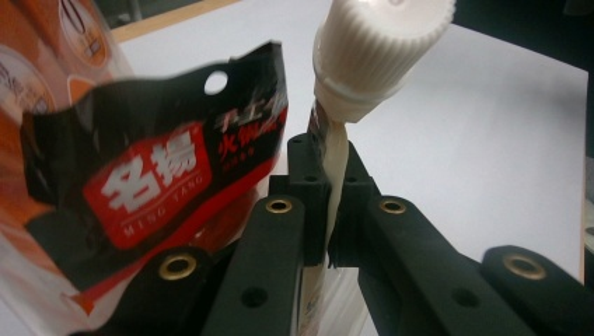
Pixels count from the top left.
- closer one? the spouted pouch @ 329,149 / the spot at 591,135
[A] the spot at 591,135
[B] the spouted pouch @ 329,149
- B
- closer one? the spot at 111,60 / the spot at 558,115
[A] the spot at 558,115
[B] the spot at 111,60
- B
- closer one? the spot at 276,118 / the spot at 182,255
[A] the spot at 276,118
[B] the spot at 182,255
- B
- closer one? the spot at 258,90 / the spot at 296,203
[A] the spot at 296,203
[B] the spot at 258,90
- A
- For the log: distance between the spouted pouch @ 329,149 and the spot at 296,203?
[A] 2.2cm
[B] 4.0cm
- A
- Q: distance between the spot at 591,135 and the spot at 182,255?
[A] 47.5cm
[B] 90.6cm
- A
